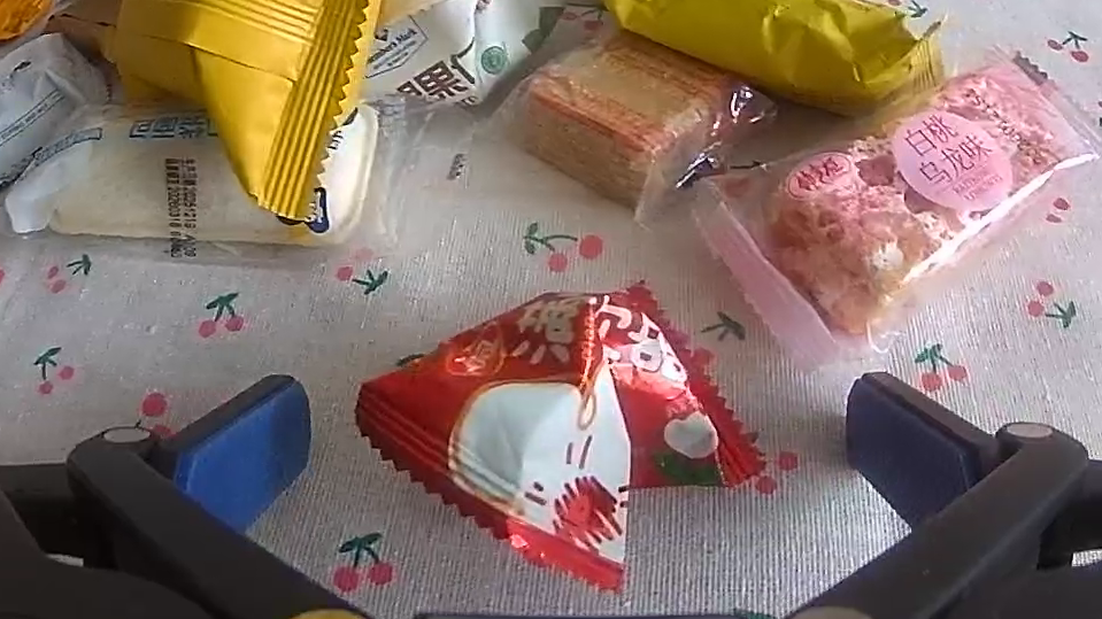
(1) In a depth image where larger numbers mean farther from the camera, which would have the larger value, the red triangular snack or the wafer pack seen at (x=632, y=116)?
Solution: The wafer pack.
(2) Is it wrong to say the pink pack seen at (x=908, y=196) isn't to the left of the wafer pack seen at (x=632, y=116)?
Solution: No.
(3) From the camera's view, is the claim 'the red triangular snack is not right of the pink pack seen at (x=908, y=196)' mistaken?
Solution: No.
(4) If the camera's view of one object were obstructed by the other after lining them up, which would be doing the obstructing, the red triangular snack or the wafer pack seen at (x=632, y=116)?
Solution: The red triangular snack.
